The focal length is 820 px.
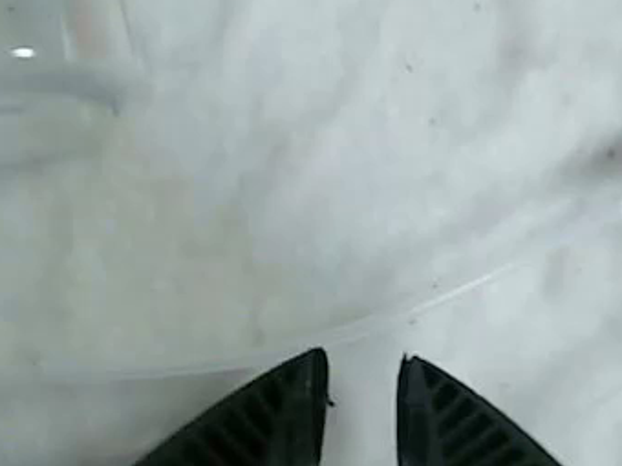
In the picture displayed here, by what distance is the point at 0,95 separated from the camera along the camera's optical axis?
146 mm

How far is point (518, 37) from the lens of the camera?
0.146m

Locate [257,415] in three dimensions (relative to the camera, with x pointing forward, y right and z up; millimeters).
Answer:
(120, -8, -27)

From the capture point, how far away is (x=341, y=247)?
14.1cm

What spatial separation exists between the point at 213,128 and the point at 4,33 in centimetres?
3.8

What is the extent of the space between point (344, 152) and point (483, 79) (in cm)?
2.8

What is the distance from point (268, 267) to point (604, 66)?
0.069 metres

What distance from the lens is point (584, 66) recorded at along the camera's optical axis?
0.145 m

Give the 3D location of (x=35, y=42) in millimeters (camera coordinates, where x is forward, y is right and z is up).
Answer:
(147, -46, 32)

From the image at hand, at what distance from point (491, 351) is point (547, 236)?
0.022 metres

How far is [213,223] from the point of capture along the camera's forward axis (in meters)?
0.142

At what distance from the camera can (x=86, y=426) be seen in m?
0.137

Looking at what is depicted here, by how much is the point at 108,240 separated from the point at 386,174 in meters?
0.048

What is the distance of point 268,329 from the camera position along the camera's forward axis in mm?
139

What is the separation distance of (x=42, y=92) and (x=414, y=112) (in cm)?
6.3

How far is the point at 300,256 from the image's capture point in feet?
0.462

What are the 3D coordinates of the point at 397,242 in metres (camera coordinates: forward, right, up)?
(0.140, 0.015, -0.002)

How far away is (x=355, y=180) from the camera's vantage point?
14.3 cm
